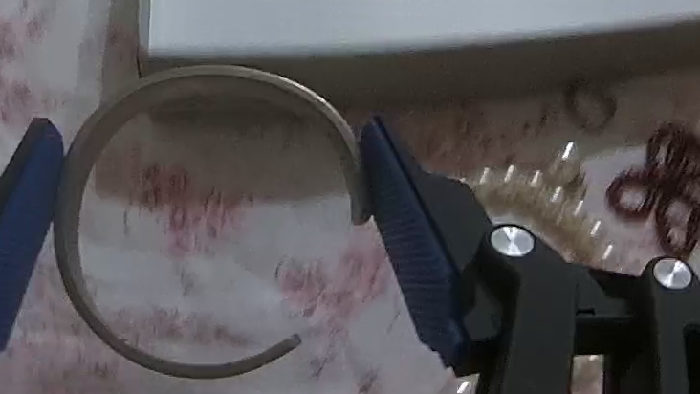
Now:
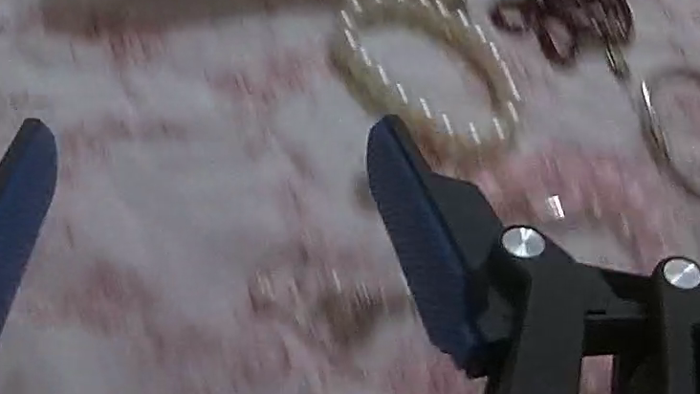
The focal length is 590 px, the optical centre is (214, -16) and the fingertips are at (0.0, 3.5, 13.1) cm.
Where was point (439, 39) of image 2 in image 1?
[548, 229]
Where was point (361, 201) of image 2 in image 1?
out of view
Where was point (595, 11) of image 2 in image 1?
out of view
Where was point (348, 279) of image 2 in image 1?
out of view
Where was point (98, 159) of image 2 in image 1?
[140, 357]
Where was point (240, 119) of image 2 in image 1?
[308, 327]
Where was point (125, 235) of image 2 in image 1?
out of view
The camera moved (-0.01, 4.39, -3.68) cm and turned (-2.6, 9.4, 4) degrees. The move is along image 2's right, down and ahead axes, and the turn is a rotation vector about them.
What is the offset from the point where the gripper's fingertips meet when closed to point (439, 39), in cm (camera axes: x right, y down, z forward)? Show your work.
Same point in image 1: (548, 229)
Lens distortion: too large to triangulate
Depth ≈ 21.1 cm
Right of the camera ≈ 8.5 cm
Down from the camera ≈ 2.1 cm
Offset = (right, down, depth) - fingertips = (8.5, 2.1, 21.1) - (0.0, 3.5, 13.1) = (8.5, -1.4, 8.0) cm
Would closing now pinch that exact spot? no
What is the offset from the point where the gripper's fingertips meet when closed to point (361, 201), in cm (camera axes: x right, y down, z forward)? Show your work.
Same point in image 1: out of view, so can't triangulate
Depth ≈ 16.3 cm
Right of the camera ≈ 4.4 cm
Down from the camera ≈ 6.4 cm
Offset = (right, down, depth) - fingertips = (4.4, 6.4, 16.3) - (0.0, 3.5, 13.1) = (4.4, 2.9, 3.2) cm
Would closing now pinch that exact spot? no
